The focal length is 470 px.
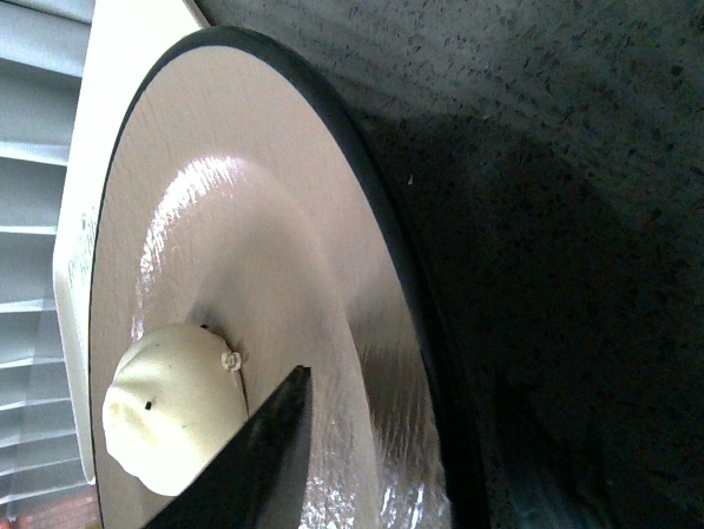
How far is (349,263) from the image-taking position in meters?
0.09

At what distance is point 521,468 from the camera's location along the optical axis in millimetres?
84

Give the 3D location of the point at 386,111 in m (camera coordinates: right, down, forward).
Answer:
(0.010, -0.044, 0.137)

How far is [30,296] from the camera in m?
0.65

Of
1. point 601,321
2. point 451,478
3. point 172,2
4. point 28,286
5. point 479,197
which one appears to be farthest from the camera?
point 28,286

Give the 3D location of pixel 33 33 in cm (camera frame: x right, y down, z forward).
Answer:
(-28.7, -20.8, 42.6)

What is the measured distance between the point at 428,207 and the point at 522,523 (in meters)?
0.07

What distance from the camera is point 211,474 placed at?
0.215ft

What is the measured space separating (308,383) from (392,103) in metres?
0.08

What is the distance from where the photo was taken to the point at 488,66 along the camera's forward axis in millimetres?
111

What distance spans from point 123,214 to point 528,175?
0.16 metres

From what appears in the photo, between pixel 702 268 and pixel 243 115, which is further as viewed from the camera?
pixel 243 115

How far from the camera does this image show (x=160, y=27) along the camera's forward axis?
0.28m

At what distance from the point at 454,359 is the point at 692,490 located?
55mm

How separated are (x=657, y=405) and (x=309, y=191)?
7.8 cm

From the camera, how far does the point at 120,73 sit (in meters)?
0.34

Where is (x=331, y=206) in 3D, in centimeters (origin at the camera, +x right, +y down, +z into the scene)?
(-0.4, -1.1, 8.9)

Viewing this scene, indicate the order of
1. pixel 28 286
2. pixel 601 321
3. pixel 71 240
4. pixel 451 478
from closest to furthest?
pixel 451 478, pixel 601 321, pixel 71 240, pixel 28 286

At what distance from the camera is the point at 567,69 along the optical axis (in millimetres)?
97

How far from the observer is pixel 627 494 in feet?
0.21

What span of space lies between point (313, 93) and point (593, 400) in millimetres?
81

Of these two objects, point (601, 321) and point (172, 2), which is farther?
point (172, 2)

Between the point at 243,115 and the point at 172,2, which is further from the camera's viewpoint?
the point at 172,2
